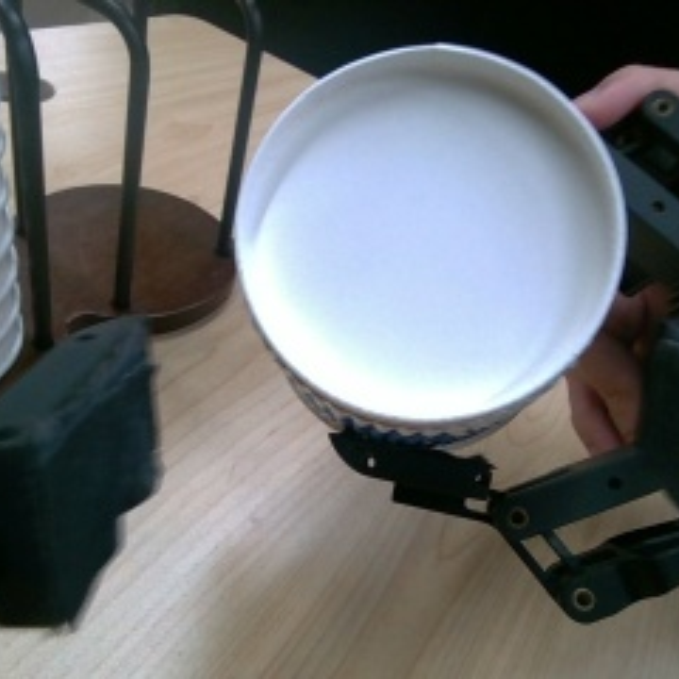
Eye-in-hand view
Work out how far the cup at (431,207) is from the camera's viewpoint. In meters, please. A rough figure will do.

~0.10 m.

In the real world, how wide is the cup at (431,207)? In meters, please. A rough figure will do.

~0.06 m.

